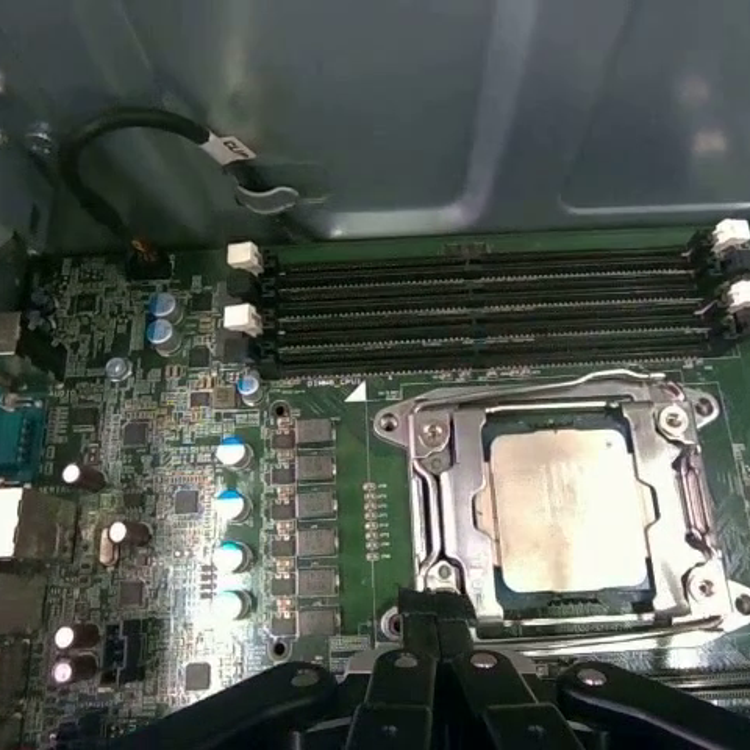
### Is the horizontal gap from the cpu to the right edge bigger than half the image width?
no

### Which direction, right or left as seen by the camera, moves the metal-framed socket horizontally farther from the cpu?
left

